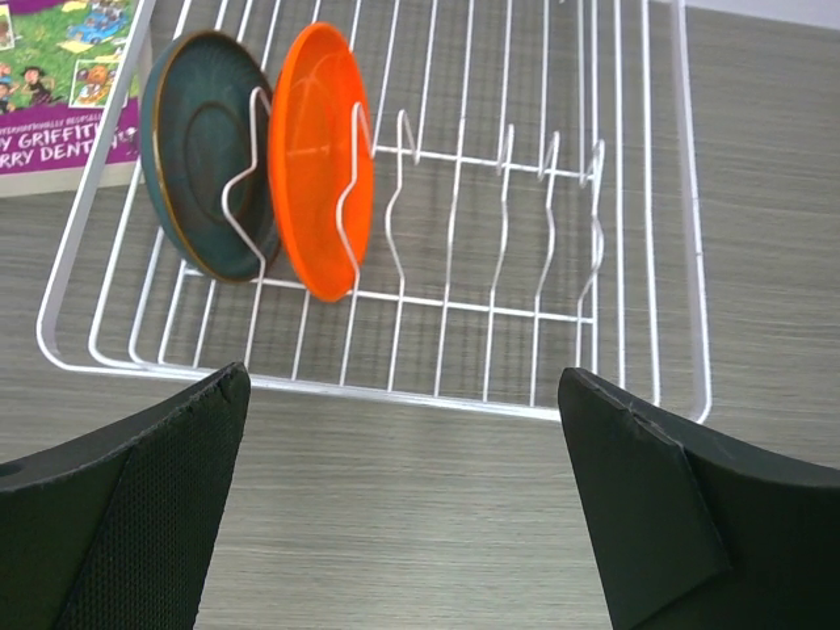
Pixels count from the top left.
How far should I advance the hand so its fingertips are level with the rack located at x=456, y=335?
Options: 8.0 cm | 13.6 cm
13.6 cm
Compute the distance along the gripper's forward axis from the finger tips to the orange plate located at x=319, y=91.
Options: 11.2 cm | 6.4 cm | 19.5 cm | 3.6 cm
19.5 cm
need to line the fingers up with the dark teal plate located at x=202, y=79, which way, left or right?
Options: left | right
left
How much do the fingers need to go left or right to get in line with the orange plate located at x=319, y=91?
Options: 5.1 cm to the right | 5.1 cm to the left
5.1 cm to the left
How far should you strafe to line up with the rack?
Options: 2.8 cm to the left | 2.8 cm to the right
2.8 cm to the right
